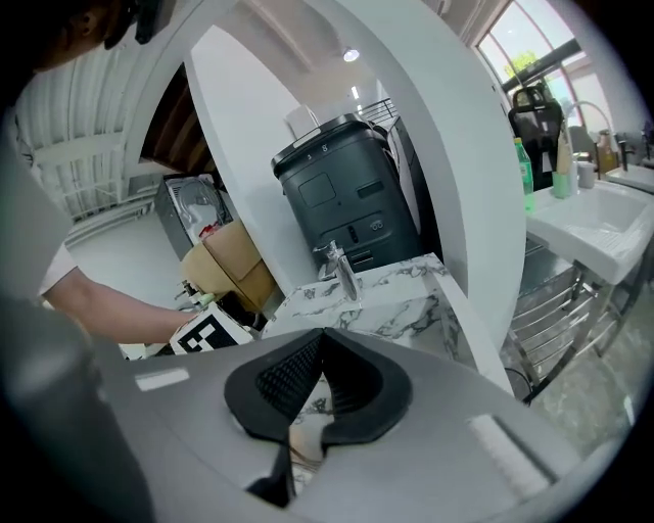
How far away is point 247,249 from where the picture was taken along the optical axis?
2.549ft

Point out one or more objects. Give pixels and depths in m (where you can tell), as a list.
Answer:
- dark bin-like machine (341, 194): 0.650 m
- cardboard box (231, 266): 0.676 m
- faucet (337, 268)

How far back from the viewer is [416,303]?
0.309m

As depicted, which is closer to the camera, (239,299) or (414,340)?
(414,340)

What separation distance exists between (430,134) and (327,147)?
433mm

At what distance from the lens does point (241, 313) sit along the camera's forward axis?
754mm

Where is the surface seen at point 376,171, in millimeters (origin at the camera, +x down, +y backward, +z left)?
(-363, -588, -213)

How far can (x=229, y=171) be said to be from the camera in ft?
2.180

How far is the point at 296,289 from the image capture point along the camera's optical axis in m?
0.515

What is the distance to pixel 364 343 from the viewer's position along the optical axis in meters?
0.082

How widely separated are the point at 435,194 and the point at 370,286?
38.0 cm

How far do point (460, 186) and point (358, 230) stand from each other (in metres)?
0.455

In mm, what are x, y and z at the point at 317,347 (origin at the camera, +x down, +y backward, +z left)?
(60, -94, 6)

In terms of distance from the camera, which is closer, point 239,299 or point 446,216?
point 446,216

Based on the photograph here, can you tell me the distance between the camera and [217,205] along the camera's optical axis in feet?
4.635

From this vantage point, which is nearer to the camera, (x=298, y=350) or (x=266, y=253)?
(x=298, y=350)

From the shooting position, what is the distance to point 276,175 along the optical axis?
28.33 inches

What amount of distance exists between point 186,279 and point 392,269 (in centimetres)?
123.8
